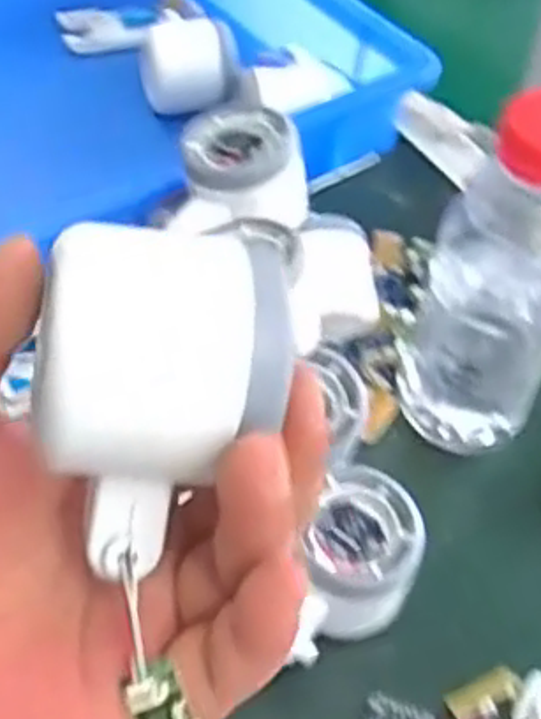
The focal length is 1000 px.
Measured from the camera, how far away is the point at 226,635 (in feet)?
0.756

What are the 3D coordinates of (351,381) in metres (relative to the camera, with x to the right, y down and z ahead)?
(0.037, 0.009, 0.475)

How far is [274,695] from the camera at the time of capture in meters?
0.422

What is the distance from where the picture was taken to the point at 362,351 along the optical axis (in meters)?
0.547

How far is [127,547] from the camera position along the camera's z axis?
0.798 feet

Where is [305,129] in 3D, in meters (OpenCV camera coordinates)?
(0.020, -0.134, 0.574)

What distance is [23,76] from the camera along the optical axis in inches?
28.30

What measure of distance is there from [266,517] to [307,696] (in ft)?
0.761

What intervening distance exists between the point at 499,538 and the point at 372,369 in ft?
0.348

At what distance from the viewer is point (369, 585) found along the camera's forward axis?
424mm

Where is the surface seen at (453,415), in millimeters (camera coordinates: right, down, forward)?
(91, 27, 511)

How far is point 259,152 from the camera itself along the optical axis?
19.24 inches

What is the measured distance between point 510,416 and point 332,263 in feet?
0.385

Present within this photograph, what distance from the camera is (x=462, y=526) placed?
1.702ft

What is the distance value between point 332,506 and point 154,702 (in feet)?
0.725

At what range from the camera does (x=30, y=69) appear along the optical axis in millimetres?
716
